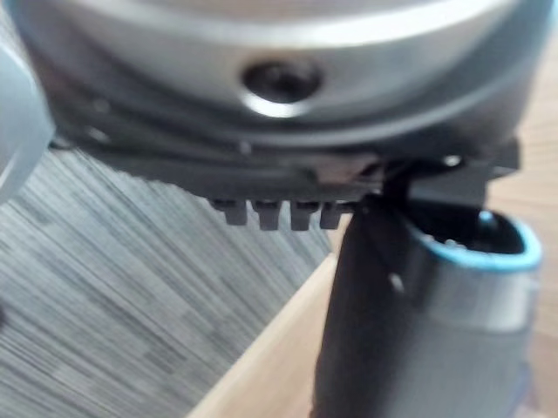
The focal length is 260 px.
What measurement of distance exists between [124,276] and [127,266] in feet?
0.074

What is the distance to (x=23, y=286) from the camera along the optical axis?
1.552ft

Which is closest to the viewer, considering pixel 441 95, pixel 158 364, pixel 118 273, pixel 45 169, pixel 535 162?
pixel 441 95

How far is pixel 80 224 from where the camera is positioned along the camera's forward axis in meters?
0.501

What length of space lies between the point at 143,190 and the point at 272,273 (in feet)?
1.383

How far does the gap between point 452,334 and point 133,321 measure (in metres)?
0.709

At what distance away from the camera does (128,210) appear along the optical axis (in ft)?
1.768

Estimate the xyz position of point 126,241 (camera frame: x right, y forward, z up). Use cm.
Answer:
(-34.7, 55.3, -3.9)

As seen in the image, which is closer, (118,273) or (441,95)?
(441,95)

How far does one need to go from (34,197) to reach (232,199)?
558 mm

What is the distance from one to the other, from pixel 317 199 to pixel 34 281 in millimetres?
641

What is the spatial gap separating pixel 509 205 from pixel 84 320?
2.632ft

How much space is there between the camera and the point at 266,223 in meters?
0.141

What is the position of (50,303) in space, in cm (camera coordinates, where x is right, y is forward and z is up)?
(-46.9, 50.5, -15.6)

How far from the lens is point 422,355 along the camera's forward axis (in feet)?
0.166

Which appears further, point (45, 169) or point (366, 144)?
point (45, 169)

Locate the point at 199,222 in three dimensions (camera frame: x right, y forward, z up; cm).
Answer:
(-22.1, 62.8, 0.2)

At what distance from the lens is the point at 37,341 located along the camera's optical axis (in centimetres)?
50.7

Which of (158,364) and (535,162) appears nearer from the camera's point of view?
(535,162)

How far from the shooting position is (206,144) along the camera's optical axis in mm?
53

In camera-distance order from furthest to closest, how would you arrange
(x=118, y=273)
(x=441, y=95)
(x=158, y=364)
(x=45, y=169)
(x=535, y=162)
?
(x=158, y=364) → (x=118, y=273) → (x=45, y=169) → (x=535, y=162) → (x=441, y=95)

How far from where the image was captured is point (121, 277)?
0.564m

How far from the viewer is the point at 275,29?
0.040 meters
